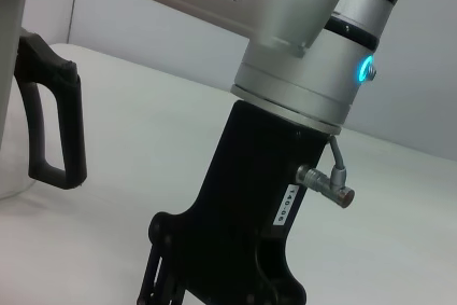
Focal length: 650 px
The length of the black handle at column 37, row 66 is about 10 centimeters.
